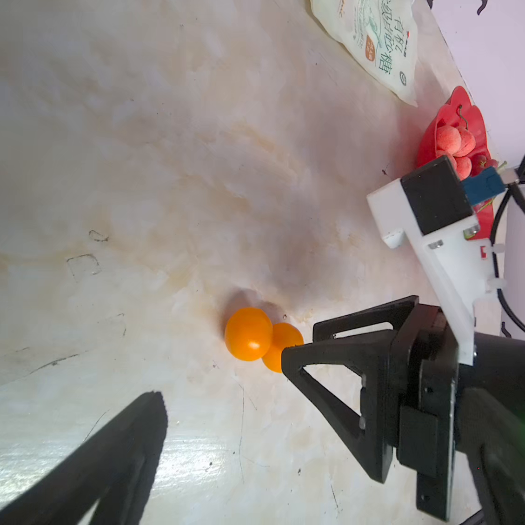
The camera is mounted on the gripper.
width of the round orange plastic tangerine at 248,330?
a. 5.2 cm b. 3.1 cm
b

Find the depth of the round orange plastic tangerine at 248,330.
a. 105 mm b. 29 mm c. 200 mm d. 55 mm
c

